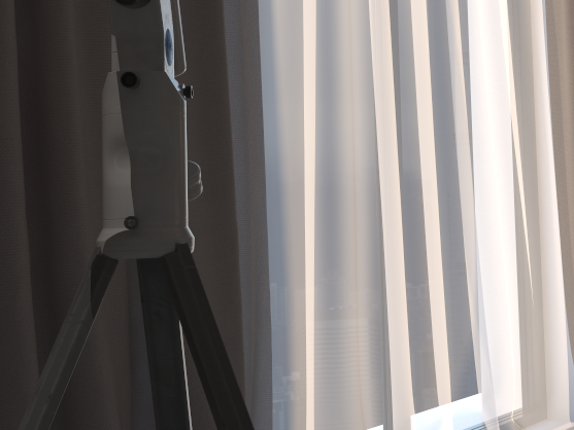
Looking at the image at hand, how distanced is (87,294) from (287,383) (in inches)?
45.7

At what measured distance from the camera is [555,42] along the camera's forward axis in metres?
3.08

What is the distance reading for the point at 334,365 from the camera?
7.42 feet

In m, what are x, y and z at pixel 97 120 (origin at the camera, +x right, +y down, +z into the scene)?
(-0.33, -0.17, 1.64)

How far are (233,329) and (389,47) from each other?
3.14ft

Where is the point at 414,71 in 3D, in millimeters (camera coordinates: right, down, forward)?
(348, -394, 2452)

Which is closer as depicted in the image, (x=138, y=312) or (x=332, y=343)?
(x=138, y=312)

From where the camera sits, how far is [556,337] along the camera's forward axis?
122 inches

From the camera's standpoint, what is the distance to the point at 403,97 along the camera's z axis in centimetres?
246

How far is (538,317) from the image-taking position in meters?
3.04

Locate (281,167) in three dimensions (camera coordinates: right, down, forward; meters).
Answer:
(-0.01, -0.11, 2.11)

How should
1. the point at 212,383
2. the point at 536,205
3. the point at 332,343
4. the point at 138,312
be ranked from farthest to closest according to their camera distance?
the point at 536,205 → the point at 332,343 → the point at 138,312 → the point at 212,383

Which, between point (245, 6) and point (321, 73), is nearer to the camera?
point (245, 6)

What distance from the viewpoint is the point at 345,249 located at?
7.40 ft

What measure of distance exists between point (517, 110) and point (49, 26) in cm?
184

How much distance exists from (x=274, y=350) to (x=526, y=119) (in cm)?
138

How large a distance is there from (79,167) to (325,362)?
0.94 metres

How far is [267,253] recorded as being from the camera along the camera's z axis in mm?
1960

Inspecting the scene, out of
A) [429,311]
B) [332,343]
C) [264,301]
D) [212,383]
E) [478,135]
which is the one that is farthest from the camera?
[478,135]

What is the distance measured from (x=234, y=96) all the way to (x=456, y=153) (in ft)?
3.04

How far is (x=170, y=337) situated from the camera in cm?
111

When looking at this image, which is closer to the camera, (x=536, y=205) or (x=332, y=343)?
(x=332, y=343)

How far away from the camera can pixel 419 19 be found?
245 centimetres
